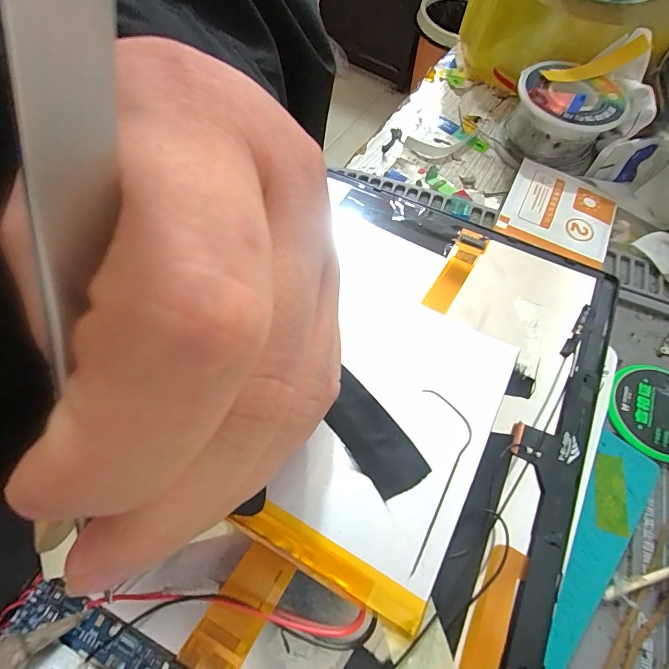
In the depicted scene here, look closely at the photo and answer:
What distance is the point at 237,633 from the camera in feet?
0.329

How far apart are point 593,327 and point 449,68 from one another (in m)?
0.200

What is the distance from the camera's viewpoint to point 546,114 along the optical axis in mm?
180

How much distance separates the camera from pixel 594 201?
7.32 inches

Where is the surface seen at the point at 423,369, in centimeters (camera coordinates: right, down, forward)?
(3.1, 1.2, 13.0)

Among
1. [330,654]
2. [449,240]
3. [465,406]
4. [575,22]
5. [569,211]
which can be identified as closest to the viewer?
[330,654]

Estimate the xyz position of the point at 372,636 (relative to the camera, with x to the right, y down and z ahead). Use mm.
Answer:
(10, 81, 100)

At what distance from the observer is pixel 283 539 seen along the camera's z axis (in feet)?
0.352

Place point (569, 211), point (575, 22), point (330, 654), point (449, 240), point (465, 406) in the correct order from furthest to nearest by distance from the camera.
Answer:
point (575, 22)
point (569, 211)
point (449, 240)
point (465, 406)
point (330, 654)

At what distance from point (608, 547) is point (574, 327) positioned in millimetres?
74

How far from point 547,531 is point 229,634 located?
0.094 meters

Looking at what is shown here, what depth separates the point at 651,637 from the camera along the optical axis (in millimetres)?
115

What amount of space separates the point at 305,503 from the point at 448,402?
0.187 feet

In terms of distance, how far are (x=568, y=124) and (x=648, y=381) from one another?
4.94 inches

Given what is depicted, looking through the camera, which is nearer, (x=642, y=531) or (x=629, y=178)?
(x=642, y=531)

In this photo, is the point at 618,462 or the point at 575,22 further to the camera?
the point at 575,22

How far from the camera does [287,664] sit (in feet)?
0.320

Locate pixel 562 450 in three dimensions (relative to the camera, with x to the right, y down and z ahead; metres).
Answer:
(0.074, 0.037, 0.120)

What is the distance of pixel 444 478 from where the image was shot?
4.52 inches

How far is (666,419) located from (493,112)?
19.0 cm

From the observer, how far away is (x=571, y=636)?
109 millimetres

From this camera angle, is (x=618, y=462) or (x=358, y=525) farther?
(x=618, y=462)

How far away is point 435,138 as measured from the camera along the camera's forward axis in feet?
0.701
